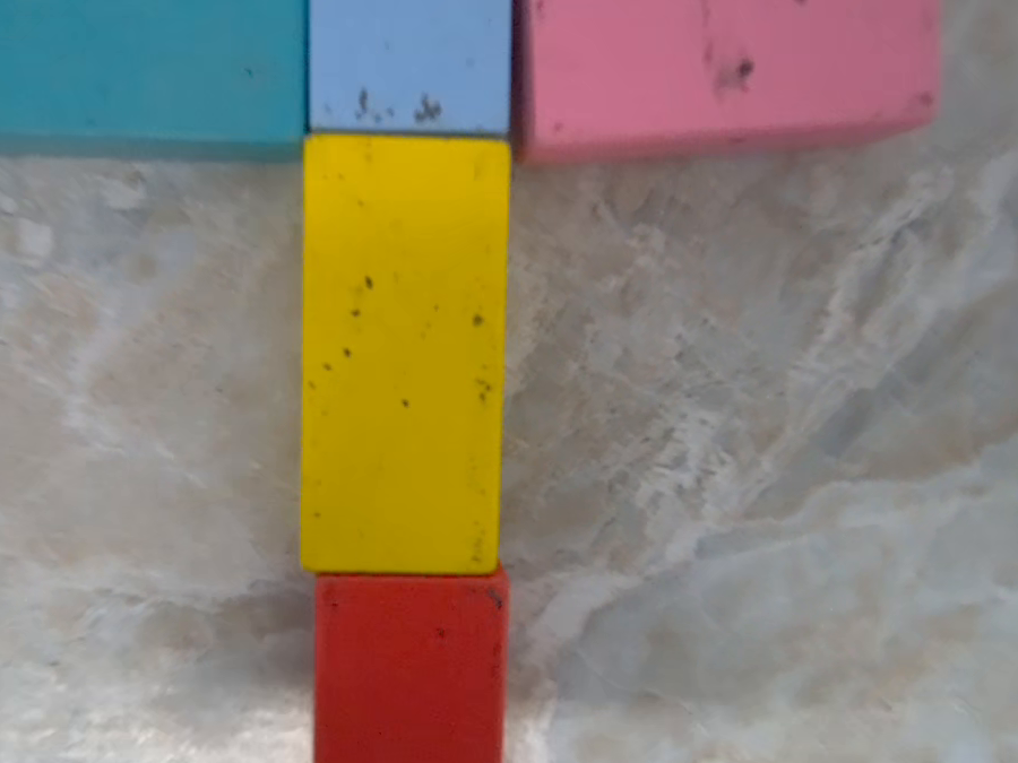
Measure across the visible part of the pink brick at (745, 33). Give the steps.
True span ≈ 6.2 cm
Edge pixels: (517, 46), (939, 23)
Span in the image = √((939 − 517)² + (46 − 23)²) = 423 px
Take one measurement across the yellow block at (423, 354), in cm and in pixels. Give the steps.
True span ≈ 2.9 cm
Edge pixels: (303, 353), (503, 356)
Span in the image = √((503 − 303)² + (356 − 353)²) = 200 px
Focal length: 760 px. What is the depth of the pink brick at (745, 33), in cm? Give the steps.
Depth = focal length × true span ÷ span in the image = 760 × 6.2 ÷ 423 = 11.1 cm
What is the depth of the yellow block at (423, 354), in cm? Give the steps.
Depth = focal length × true span ÷ span in the image = 760 × 2.9 ÷ 200 = 11.0 cm
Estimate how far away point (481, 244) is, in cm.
11.1
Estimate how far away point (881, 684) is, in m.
0.14
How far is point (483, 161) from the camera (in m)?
0.11
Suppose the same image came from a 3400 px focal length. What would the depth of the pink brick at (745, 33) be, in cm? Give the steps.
Depth = focal length × true span ÷ span in the image = 3400 × 6.2 ÷ 423 = 49.8 cm
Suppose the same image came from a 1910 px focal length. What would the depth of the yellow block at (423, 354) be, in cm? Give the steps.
Depth = focal length × true span ÷ span in the image = 1910 × 2.9 ÷ 200 = 27.7 cm
